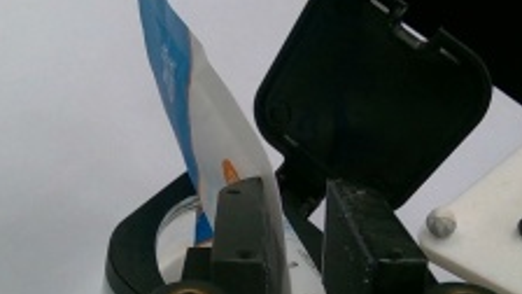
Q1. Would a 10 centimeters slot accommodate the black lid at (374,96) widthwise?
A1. Yes.

